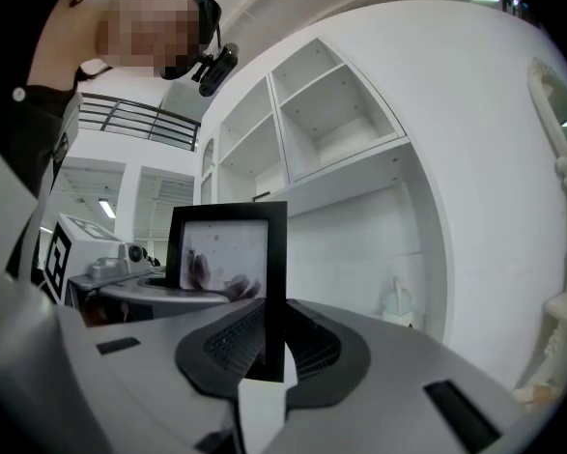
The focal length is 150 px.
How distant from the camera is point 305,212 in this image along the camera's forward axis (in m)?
0.637

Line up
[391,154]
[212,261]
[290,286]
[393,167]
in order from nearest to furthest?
[212,261] → [391,154] → [393,167] → [290,286]

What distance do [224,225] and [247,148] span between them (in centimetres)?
62.5

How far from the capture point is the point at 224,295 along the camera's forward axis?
0.094 m

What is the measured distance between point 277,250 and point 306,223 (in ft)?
1.790

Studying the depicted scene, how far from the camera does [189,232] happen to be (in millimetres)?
105

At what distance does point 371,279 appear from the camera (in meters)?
0.450

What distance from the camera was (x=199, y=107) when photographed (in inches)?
78.09

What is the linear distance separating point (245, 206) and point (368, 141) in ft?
1.892

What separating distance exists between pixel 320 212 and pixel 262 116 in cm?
66.5

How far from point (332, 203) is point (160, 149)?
239.6 cm

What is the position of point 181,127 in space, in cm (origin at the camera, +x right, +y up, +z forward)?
(-180.8, 178.5, 198.6)

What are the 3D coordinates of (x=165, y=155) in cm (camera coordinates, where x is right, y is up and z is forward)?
(-166.1, 103.6, 160.6)

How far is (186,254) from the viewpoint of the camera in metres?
0.102

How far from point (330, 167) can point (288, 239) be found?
1.439ft

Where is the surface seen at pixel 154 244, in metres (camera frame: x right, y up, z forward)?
(-3.488, -0.465, 3.127)

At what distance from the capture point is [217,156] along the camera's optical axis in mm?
679

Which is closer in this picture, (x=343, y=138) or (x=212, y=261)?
(x=212, y=261)

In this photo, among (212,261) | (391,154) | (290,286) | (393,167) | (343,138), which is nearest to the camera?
(212,261)

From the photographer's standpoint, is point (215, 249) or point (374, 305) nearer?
point (215, 249)

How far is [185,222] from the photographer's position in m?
0.107

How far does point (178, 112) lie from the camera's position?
188.1 centimetres
